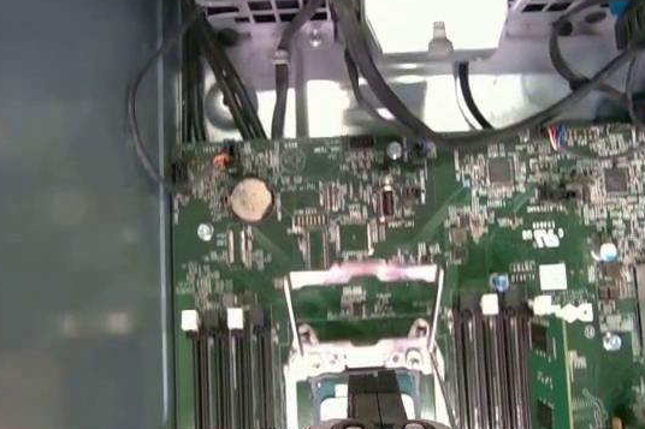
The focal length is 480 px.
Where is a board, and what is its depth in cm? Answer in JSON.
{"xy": [478, 267], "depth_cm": 23.3}
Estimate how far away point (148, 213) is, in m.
0.214
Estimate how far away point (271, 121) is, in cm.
25.4
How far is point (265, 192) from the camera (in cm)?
22.9
